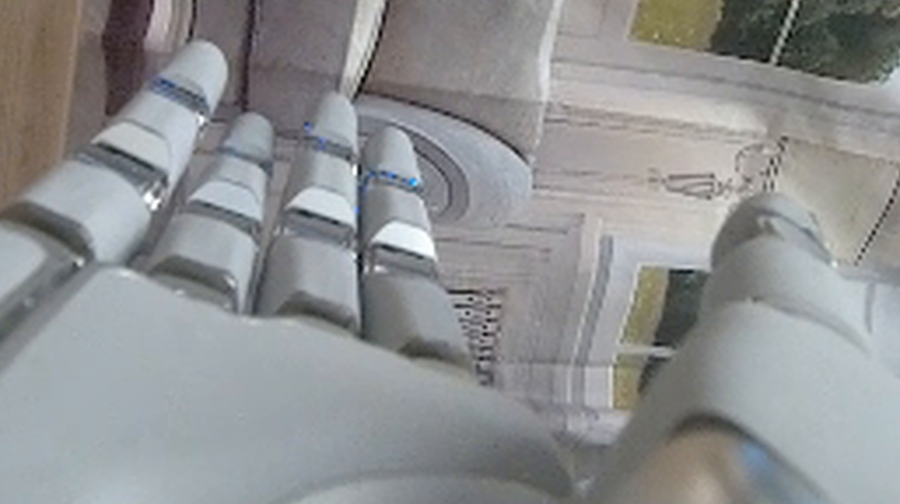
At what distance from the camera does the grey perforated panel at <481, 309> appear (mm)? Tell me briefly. 718 mm from the camera.
